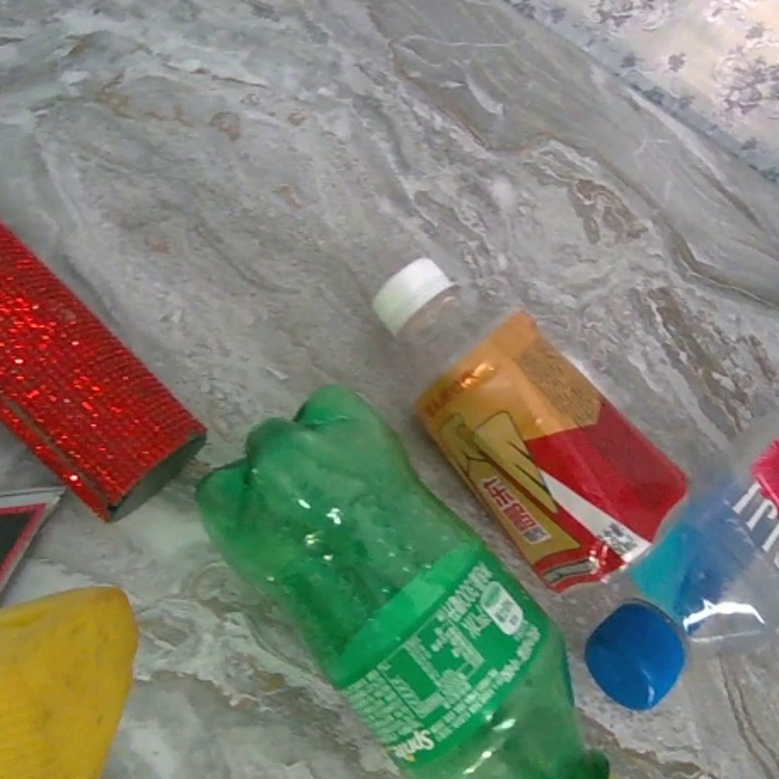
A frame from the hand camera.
(1) gripper stays still: does the green translucent plastic bottle need to go right to line up with it?
Solution: yes
(2) Straight-line check: does the green label lie more than 6 centimeters from the fingertips?
Solution: yes
